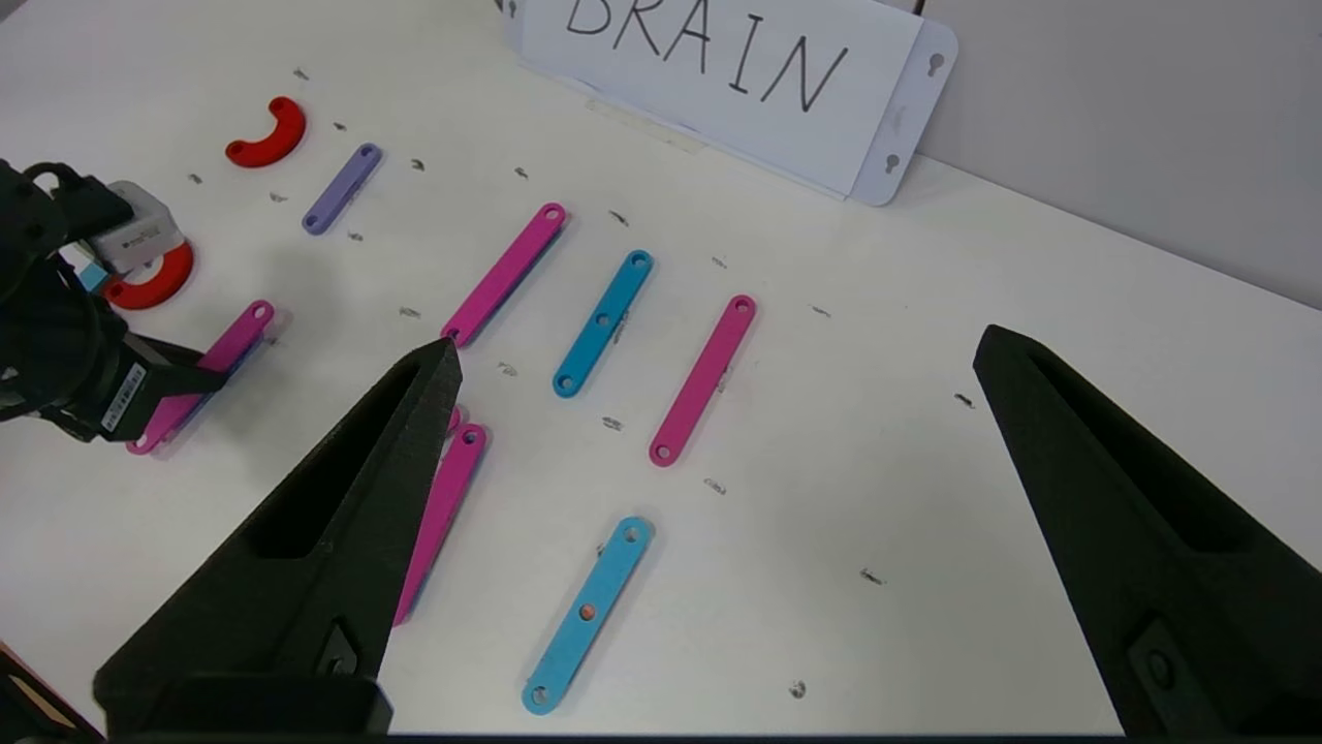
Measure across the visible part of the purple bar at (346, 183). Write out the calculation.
Actual size ≈ 8.7 cm
Edges: (308, 233), (376, 146)
Size in the image = sqrt((376 - 308)^2 + (233 - 146)^2) = 110 px
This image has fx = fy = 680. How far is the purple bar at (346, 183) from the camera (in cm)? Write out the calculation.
Depth = focal length * actual size / size in the image = 680 * 8.7 / 110 = 53.8 cm
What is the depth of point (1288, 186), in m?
0.38
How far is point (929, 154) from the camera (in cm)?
48.8
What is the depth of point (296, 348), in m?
0.47
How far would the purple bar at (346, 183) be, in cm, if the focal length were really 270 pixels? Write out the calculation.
Depth = focal length * actual size / size in the image = 270 * 8.7 / 110 = 21.4 cm
